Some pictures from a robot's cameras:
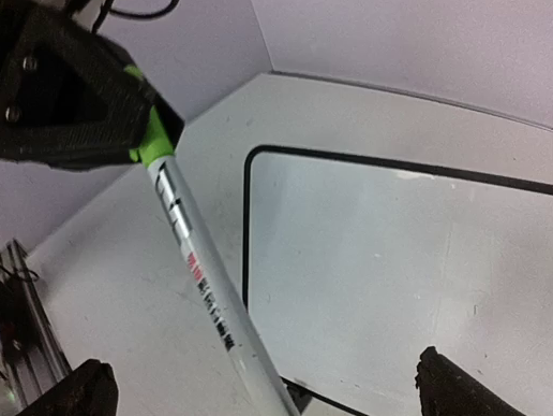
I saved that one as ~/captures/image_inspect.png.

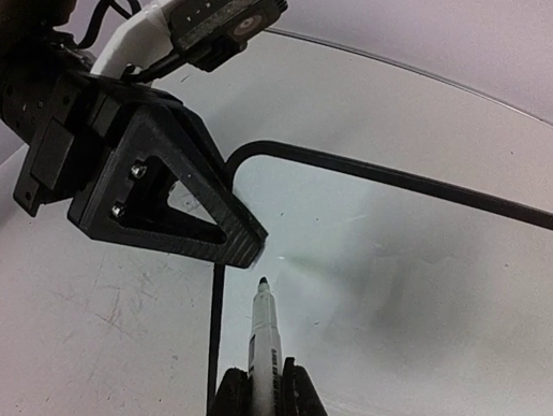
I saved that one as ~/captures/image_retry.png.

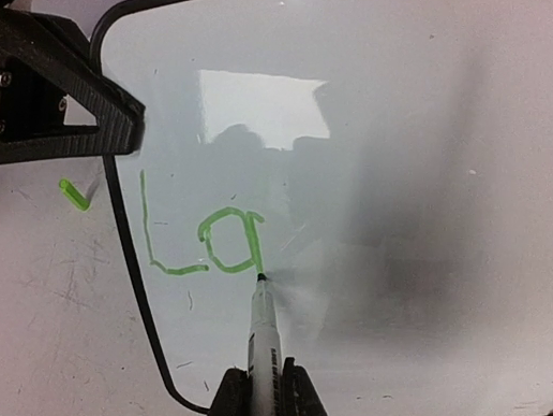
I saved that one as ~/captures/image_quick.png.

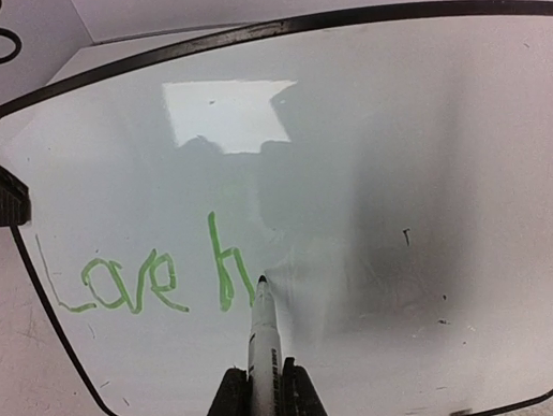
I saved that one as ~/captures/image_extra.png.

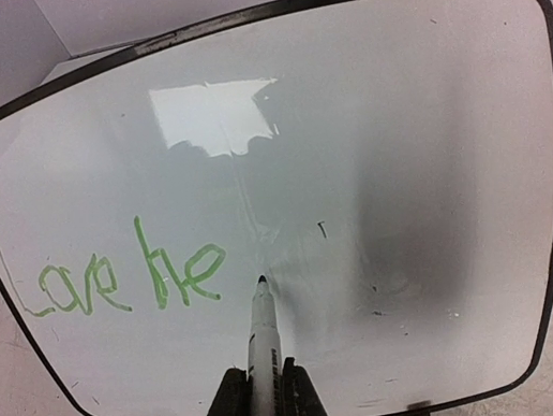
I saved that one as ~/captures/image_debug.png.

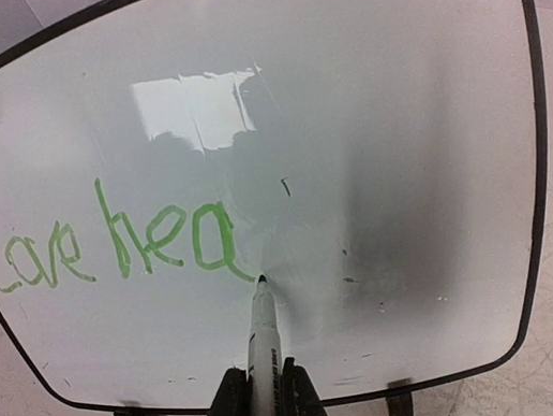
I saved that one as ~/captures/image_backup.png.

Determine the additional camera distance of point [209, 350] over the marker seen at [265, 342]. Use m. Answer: About 0.061 metres.
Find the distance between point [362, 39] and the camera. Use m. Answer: About 0.112 metres.
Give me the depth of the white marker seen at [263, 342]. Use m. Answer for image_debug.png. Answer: About 0.108 metres.
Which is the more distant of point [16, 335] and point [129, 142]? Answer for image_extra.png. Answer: Point [16, 335].
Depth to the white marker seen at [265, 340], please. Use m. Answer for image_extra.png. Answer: About 0.111 metres.
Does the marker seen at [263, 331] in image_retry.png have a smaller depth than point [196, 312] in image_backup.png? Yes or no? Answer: Yes.
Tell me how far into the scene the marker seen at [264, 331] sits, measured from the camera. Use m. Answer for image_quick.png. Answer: About 0.109 metres.
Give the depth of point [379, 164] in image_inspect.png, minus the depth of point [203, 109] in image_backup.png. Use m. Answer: 0.109 metres.
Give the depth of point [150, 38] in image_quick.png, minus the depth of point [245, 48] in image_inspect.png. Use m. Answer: -0.752 metres.
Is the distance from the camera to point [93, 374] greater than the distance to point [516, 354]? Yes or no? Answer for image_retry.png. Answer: Yes.
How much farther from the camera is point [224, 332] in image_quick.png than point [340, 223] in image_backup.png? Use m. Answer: 0.023 metres.
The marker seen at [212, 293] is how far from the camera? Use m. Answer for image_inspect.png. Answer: About 0.103 metres.
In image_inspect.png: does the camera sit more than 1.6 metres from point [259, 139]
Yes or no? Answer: No.
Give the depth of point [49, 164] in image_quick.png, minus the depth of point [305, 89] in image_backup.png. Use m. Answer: 0.276 metres.
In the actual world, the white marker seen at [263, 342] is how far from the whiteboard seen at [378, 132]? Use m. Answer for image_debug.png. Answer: About 0.080 metres.
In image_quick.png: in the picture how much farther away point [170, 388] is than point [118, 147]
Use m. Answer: About 0.059 metres.
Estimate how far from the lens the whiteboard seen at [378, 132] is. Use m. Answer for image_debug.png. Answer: About 0.124 metres.
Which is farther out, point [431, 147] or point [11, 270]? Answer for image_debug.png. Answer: Point [11, 270].
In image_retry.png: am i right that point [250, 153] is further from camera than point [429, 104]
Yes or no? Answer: No.
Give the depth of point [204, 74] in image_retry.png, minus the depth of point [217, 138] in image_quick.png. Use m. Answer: 0.436 metres.
